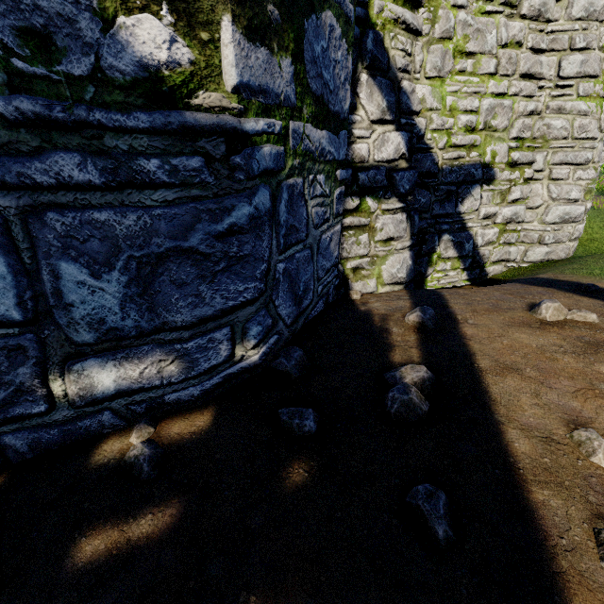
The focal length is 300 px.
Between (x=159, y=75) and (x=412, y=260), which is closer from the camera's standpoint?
(x=159, y=75)

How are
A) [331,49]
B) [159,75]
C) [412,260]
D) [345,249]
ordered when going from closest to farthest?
[159,75] → [331,49] → [345,249] → [412,260]

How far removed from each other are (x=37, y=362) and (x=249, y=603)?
1.59m

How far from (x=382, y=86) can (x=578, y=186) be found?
13.7ft

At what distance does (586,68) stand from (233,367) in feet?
23.1

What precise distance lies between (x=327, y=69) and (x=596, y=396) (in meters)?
3.33

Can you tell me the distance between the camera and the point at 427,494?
57.7 inches

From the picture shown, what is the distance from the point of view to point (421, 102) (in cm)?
444

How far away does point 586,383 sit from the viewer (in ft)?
7.32

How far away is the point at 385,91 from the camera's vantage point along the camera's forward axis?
4.02m

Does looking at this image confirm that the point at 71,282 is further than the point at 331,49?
No

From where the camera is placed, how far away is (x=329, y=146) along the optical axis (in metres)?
3.08

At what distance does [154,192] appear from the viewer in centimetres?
152

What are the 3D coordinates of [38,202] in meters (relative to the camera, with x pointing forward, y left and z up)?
(1.37, 1.20, 0.45)

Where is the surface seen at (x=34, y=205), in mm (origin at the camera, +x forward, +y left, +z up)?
(1372, 1216, 439)

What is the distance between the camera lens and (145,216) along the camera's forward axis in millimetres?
1557

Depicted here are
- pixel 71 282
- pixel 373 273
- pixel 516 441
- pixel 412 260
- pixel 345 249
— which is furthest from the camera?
pixel 412 260

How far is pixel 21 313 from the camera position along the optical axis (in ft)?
5.05

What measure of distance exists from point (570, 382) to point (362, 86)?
3.97 meters

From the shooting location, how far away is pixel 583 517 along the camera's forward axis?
1430mm

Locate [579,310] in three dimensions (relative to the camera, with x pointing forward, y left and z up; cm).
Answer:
(314, -289, -8)

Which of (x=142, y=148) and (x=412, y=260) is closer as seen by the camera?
(x=142, y=148)

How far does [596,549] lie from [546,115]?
6.34 metres
